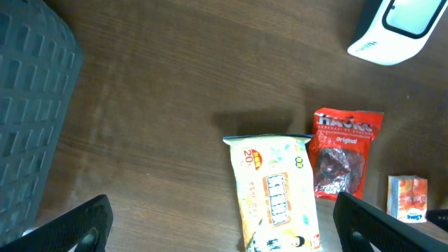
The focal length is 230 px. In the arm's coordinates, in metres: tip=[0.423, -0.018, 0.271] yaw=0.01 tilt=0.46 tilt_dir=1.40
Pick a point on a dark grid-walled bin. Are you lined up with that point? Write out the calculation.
Dark grid-walled bin: pixel (40, 54)
Going straight down, the gripper lands at: (208, 145)
Gap right in the picture ≈ -0.181 m
Gap up in the picture ≈ 0.106 m
Picture right, in the arm's axes = (cos(yaw), sin(yaw)) = (cos(0.01), sin(0.01)) = (1.000, 0.010)
Picture up, in the arm's axes = (-sin(yaw), cos(yaw)) = (-0.010, 1.000)
Move = gap right × picture right + gap up × picture up = -0.181 × (1.000, 0.010) + 0.106 × (-0.010, 1.000) = (-0.182, 0.104) m
New position = tip + move = (0.423, -0.018) + (-0.182, 0.104) = (0.241, 0.086) m
Length of the move = √((-0.182)² + 0.104²) = 0.210 m
Lined up (within 0.02 m)? 0.210 ≥ 0.02, so no
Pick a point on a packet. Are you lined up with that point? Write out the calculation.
Packet: pixel (273, 170)
Going straight down, the gripper lands at: (208, 145)
Gap right in the picture ≈ 0.098 m
Gap up in the picture ≈ -0.033 m
Picture right, in the arm's axes = (cos(yaw), sin(yaw)) = (cos(0.01), sin(0.01)) = (1.000, 0.010)
Picture up, in the arm's axes = (-sin(yaw), cos(yaw)) = (-0.010, 1.000)
Move = gap right × picture right + gap up × picture up = 0.098 × (1.000, 0.010) + (-0.033) × (-0.010, 1.000) = (0.098, -0.032) m
New position = tip + move = (0.423, -0.018) + (0.098, -0.032) = (0.521, -0.050) m
Length of the move = √(0.098² + (-0.032)²) = 0.103 m
Lined up (within 0.02 m)? 0.103 ≥ 0.02, so no
